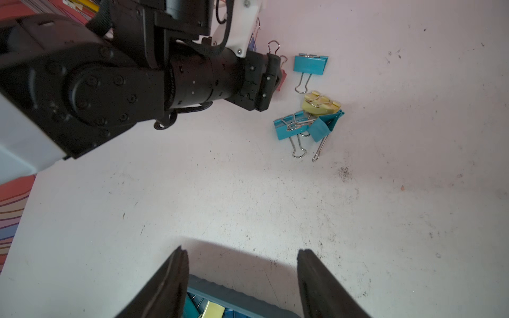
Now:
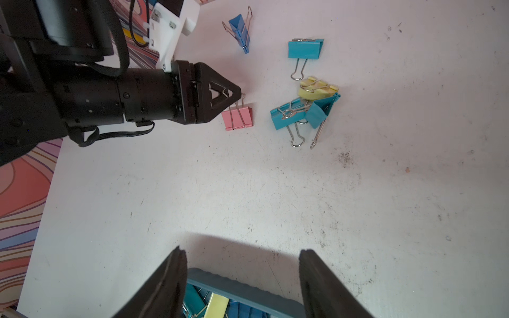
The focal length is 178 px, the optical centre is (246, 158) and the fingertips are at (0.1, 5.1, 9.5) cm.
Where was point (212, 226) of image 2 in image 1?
[209, 232]
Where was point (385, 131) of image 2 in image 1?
[383, 150]
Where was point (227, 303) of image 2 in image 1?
[222, 312]
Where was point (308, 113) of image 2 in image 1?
[311, 126]
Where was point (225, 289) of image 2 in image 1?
[221, 297]
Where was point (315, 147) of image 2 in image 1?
[317, 160]
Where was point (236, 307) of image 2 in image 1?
[231, 316]
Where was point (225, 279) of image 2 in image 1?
[221, 287]
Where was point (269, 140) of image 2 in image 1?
[271, 150]
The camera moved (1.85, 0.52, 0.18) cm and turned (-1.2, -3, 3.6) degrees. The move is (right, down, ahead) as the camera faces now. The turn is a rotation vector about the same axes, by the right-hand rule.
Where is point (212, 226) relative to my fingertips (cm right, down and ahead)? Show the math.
In image 1: (209, 232)
Lens distortion: small
Corrected for the turn = (209, 232) rotated by (1.2, 3, -3.6) degrees = (223, 229)
Parallax in x = 223 - 212 = 11 px
Pixels from centre = 223 - 246 = -23 px
Depth = (focal length * move right - pixels from centre * move ahead) / parallax = (178 * 1.85 - (-23) * 0.18) / 11 = (329.3 - (-4.14)) / 11 = 333.44 / 11 = 30.3 cm
Right of the camera ≈ -5.8 cm
Down from the camera ≈ 10.7 cm
From the fingertips = (right, down, depth) - fingertips = (-5.8, 10.7, 30.3) - (0.1, 5.1, 9.5) = (-5.9, 5.6, 20.8) cm
Between the fingers? no
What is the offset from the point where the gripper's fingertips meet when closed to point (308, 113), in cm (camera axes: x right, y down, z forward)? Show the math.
In image 1: (311, 126)
Lens distortion: small
Corrected for the turn = (311, 126) rotated by (1.2, 3, -3.6) degrees = (320, 117)
Parallax in x = 320 - 308 = 12 px
Pixels from centre = 320 - 246 = 74 px
Depth = (focal length * move right - pixels from centre * move ahead) / parallax = (178 * 1.85 - 74 * 0.18) / 12 = (329.3 - 13.32) / 12 = 315.98 / 12 = 26.3 cm
Right of the camera ≈ 9.2 cm
Down from the camera ≈ -6.3 cm
From the fingertips = (right, down, depth) - fingertips = (9.2, -6.3, 26.3) - (0.1, 5.1, 9.5) = (9.1, -11.4, 16.8) cm
Between the fingers? no
